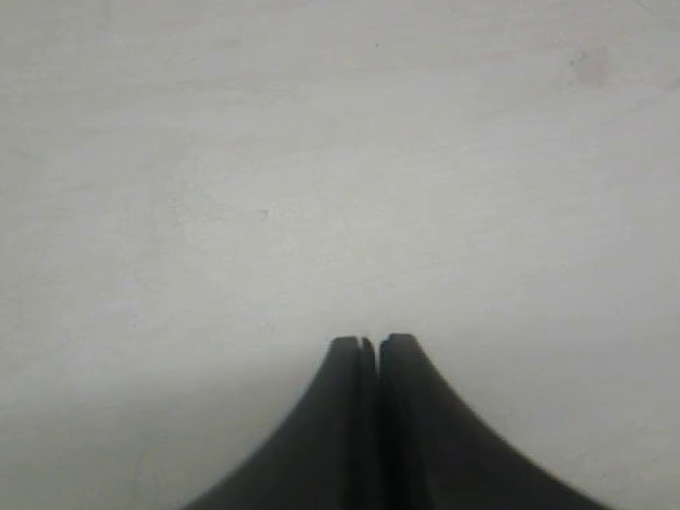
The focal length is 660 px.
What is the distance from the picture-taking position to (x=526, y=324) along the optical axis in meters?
0.243

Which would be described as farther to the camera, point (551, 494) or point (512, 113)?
point (512, 113)

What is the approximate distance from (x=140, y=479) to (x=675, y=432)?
19.1 cm

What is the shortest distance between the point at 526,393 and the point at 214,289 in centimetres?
12.0

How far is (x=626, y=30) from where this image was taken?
10.15 inches

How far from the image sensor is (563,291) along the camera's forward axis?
0.804 ft

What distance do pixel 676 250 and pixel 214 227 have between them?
174 mm

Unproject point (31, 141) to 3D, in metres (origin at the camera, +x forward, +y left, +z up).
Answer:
(0.249, 0.112, 0.042)

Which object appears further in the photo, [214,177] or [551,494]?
[214,177]

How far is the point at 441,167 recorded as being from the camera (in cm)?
25.0

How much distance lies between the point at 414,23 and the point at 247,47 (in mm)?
65

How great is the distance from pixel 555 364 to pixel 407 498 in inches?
7.28

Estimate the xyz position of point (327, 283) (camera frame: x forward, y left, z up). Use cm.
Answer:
(24.4, 0.5, -1.1)

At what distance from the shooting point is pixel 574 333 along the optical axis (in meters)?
0.243

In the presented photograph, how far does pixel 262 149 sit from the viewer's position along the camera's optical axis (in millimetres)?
249

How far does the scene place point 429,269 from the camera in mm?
245

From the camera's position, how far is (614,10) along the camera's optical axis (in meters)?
0.259

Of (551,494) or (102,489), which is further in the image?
(102,489)

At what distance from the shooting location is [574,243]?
24.7cm

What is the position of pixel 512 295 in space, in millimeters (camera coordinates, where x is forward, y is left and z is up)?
(244, -64, -15)

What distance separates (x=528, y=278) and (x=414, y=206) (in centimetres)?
5.1
